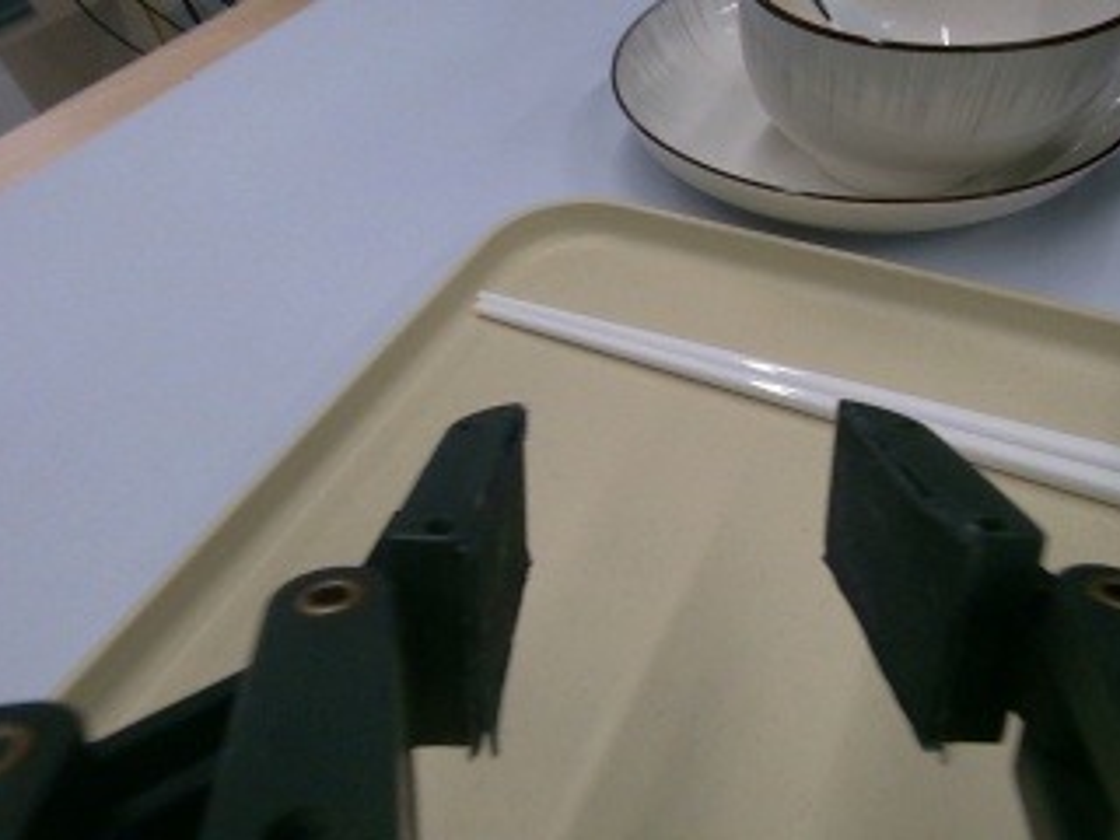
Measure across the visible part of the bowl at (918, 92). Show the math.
Real span: about 8.8 cm
Edge pixels: (757, 98), (1090, 98)
Span in pixels = 1090 - 757 = 333 px
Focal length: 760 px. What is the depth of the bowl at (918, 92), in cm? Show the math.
Distance = focal length * real span / span in pixels = 760 * 8.8 / 333 = 20.1 cm
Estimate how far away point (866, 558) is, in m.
0.093
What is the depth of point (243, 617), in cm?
17.5
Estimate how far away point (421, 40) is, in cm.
36.2
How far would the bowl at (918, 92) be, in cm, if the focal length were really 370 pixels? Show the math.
Distance = focal length * real span / span in pixels = 370 * 8.8 / 333 = 9.8 cm
